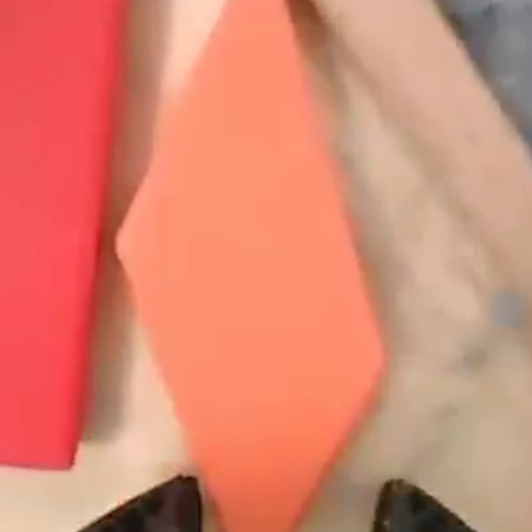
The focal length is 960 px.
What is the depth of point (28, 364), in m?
0.11
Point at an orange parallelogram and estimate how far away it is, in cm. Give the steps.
Pixel: (252, 319)
Edges: (136, 305), (354, 240)
Apparent size = sqrt((354 - 136)^2 + (305 - 240)^2) = 227 px
True size ≈ 2.7 cm
Distance from the camera = focal length * true size / apparent size = 960 * 2.7 / 227 = 11.4 cm
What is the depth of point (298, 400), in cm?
11.3
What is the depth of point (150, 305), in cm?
11.2
